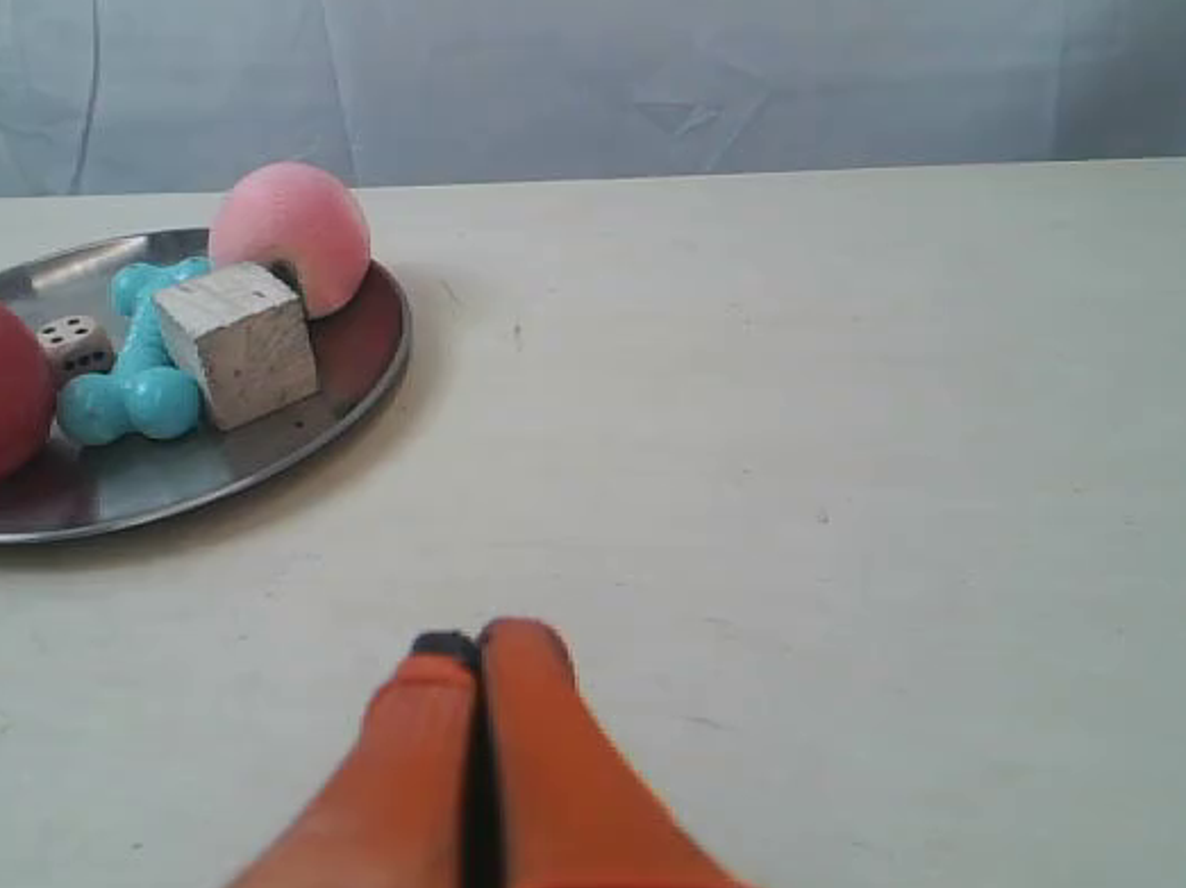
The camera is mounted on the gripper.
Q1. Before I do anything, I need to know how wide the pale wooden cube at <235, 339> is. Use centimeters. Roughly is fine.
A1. approx. 6 cm

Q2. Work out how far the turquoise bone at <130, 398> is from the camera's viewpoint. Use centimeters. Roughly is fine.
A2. approx. 48 cm

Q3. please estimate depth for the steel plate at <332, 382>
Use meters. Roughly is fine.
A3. approx. 0.51 m

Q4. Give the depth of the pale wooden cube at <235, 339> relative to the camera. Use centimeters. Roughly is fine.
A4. approx. 47 cm

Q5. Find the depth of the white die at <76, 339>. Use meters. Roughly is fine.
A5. approx. 0.52 m

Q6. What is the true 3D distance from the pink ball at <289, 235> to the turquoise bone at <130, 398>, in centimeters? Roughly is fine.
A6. approx. 11 cm

